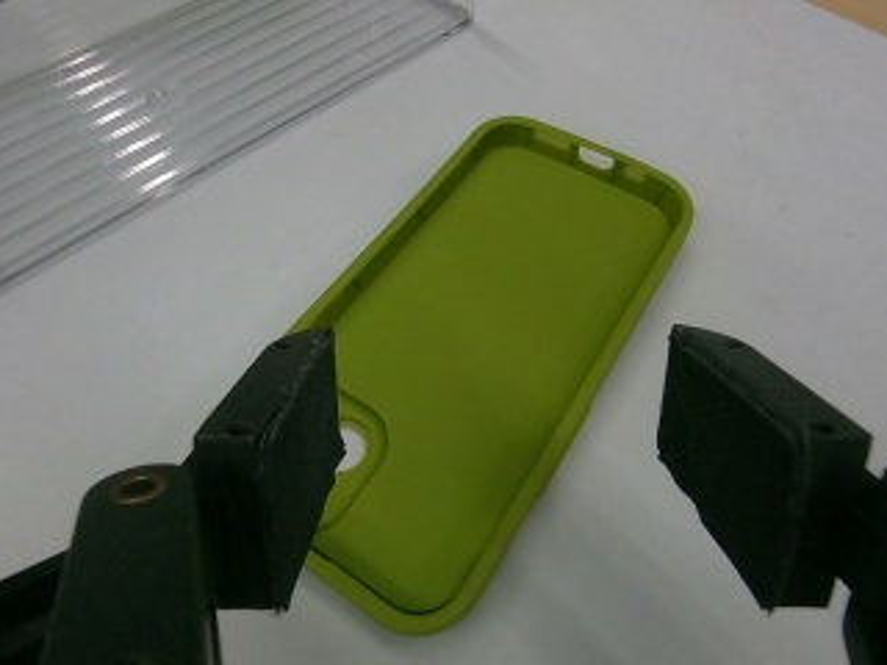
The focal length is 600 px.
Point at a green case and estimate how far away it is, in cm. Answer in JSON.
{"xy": [483, 308], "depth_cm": 17.4}
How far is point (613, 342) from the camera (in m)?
0.17
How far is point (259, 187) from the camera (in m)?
0.20
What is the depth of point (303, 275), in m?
0.18
